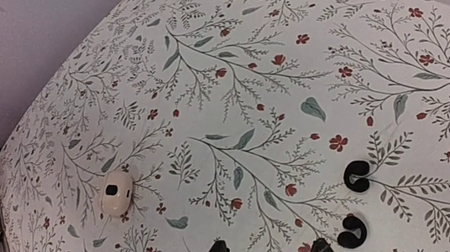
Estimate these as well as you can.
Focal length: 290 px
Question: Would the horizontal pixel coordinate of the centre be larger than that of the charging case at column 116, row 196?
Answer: yes

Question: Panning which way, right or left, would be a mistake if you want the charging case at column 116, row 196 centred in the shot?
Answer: right

